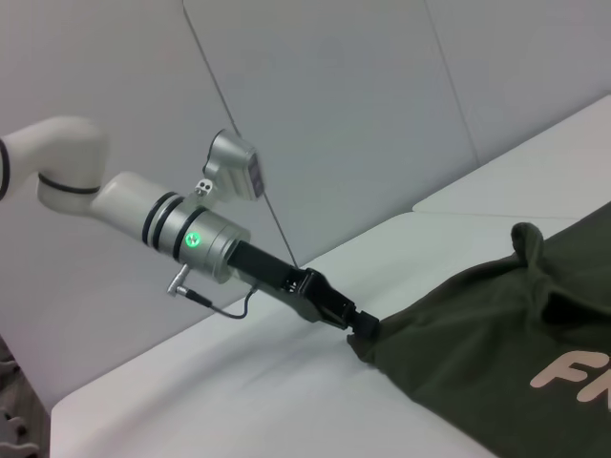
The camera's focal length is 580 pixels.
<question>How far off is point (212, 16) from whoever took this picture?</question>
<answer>Approx. 828 millimeters</answer>
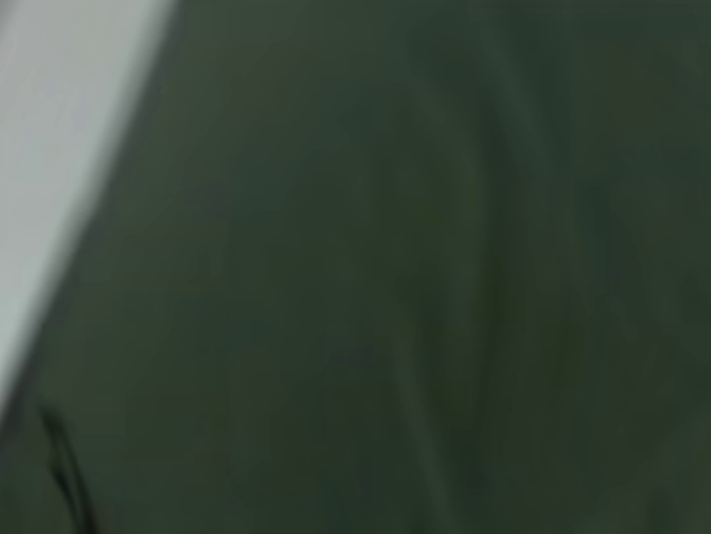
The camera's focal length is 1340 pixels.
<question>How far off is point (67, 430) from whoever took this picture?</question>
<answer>Approx. 650 millimeters</answer>
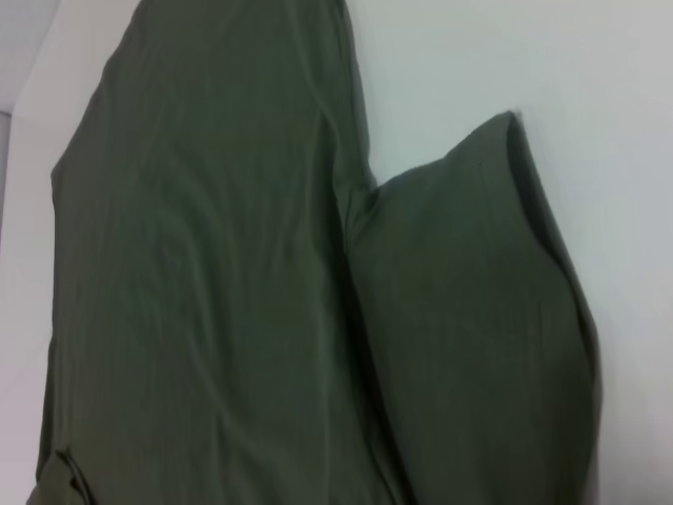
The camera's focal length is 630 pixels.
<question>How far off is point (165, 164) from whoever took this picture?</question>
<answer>Approx. 518 millimeters</answer>
